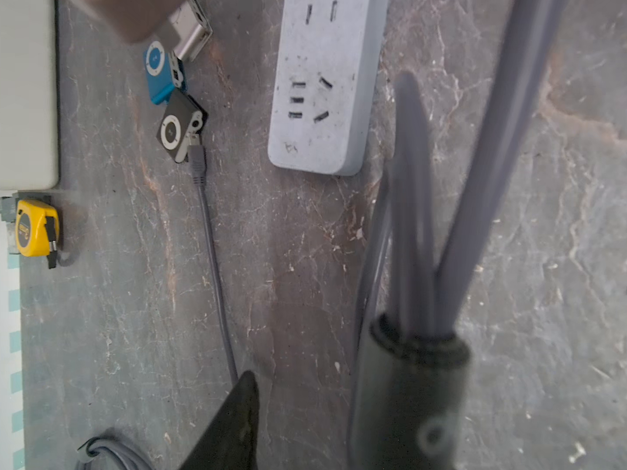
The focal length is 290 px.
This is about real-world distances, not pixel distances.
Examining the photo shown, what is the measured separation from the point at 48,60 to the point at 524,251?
1.436ft

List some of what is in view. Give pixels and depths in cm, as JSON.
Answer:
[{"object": "yellow tape measure", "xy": [34, 228], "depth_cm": 30.7}]

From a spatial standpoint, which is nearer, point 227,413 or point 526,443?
point 227,413

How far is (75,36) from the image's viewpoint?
0.942ft

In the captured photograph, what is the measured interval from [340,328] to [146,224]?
188 mm

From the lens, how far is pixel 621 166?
104mm

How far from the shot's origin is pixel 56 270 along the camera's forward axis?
34.3cm

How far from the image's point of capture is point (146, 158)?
0.798 ft

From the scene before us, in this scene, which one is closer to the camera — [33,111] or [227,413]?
[227,413]

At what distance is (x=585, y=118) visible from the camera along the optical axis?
10.8cm

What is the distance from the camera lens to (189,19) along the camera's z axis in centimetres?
19.0

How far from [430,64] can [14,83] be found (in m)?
0.375

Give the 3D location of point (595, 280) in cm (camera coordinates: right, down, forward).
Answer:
(10.5, 1.6, 11.0)

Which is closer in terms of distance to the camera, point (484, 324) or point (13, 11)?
point (484, 324)

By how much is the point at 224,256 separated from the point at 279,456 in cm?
12.7

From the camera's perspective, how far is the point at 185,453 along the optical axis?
0.803 ft

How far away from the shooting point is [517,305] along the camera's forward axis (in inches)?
4.86

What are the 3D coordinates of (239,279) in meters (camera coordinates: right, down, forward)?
(-0.050, 0.028, 0.200)
